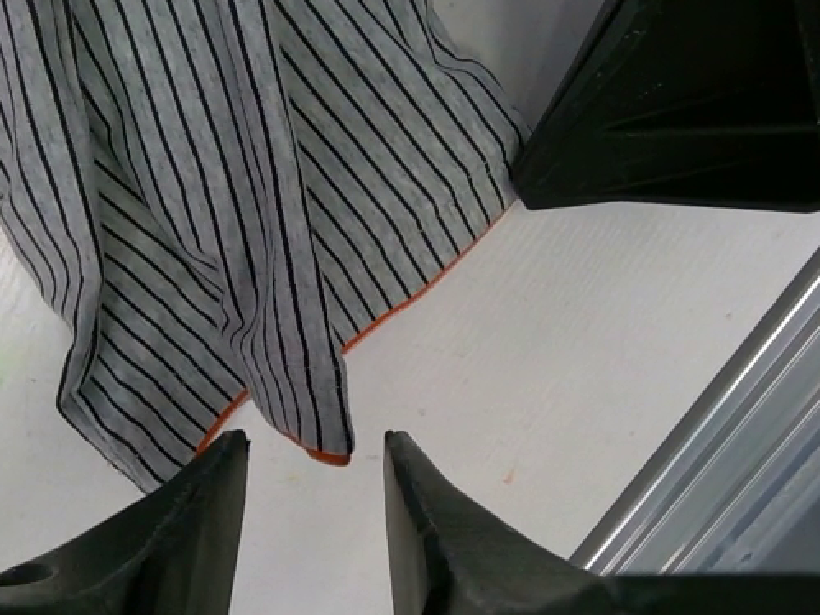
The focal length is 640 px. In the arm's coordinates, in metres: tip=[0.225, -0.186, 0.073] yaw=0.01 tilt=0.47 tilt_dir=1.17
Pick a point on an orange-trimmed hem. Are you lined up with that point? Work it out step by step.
Orange-trimmed hem: pixel (240, 400)
Where the gripper would land: (299, 379)
Offset right in the picture ≈ -0.016 m
Offset up in the picture ≈ -0.021 m
Picture right, in the arm's axes = (cos(yaw), sin(yaw)) = (cos(0.01), sin(0.01)) = (1.000, 0.010)
Picture up, in the arm's axes = (-sin(yaw), cos(yaw)) = (-0.010, 1.000)
Move = offset right * picture right + offset up * picture up = -0.016 * (1.000, 0.010) + (-0.021) * (-0.010, 1.000) = (-0.016, -0.021) m
Goal = tip + move = (0.225, -0.186) + (-0.016, -0.021) = (0.209, -0.207) m
Distance to move = sqrt((-0.016)^2 + (-0.021)^2) = 0.026 m
Lined up (within 0.02 m)? 0.026 >= 0.02, so no
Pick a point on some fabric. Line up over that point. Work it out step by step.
Fabric: pixel (237, 142)
Where the gripper would land: (299, 379)
Offset right in the picture ≈ -0.012 m
Offset up in the picture ≈ 0.060 m
Picture right, in the arm's axes = (cos(yaw), sin(yaw)) = (cos(0.01), sin(0.01)) = (1.000, 0.010)
Picture up, in the arm's axes = (-sin(yaw), cos(yaw)) = (-0.010, 1.000)
Move = offset right * picture right + offset up * picture up = -0.012 * (1.000, 0.010) + 0.060 * (-0.010, 1.000) = (-0.013, 0.060) m
Goal = tip + move = (0.225, -0.186) + (-0.013, 0.060) = (0.212, -0.126) m
Distance to move = sqrt((-0.013)^2 + 0.060^2) = 0.061 m
Lined up to begin with (within 0.02 m)? 0.061 >= 0.02, so no
